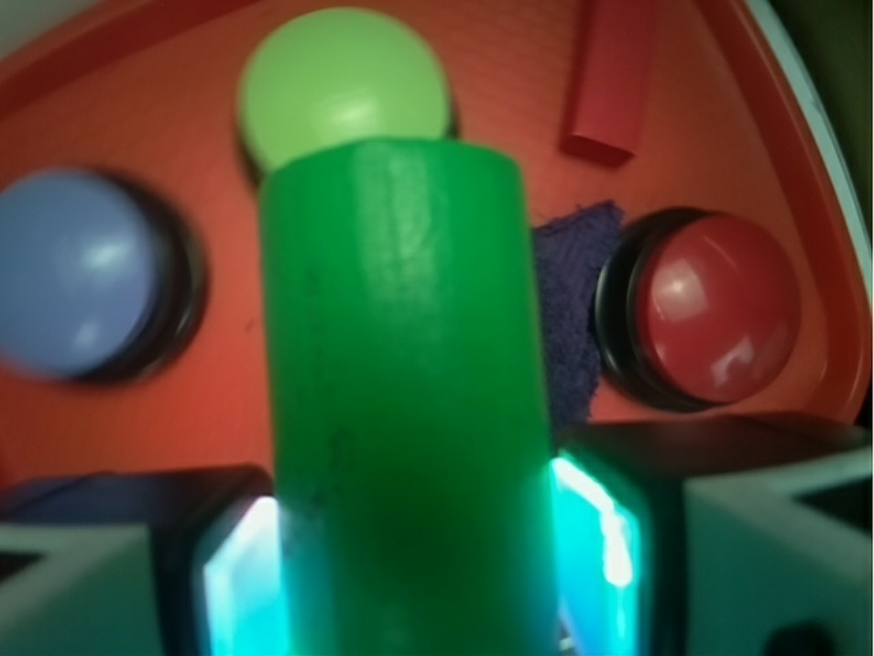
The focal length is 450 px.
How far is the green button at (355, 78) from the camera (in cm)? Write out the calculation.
Physical size ≈ 6.9 cm
Edge pixels: (239, 102), (439, 62)
Apparent size = √((439 − 239)² + (102 − 62)²) = 204 px
Distance = focal length × physical size ÷ apparent size = 450 × 6.9 ÷ 204 = 15.2 cm
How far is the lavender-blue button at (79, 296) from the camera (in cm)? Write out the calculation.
Physical size ≈ 7.0 cm
Edge pixels: (79, 171), (79, 375)
Apparent size = 375 − 171 = 204 px
Distance = focal length × physical size ÷ apparent size = 450 × 7.0 ÷ 204 = 15.4 cm
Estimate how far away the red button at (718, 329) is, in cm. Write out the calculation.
Physical size ≈ 7.1 cm
Edge pixels: (718, 216), (718, 402)
Apparent size = 402 − 216 = 186 px
Distance = focal length × physical size ÷ apparent size = 450 × 7.1 ÷ 186 = 17.2 cm
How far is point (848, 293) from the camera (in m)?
0.200
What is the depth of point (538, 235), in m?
0.176
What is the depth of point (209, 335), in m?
0.178
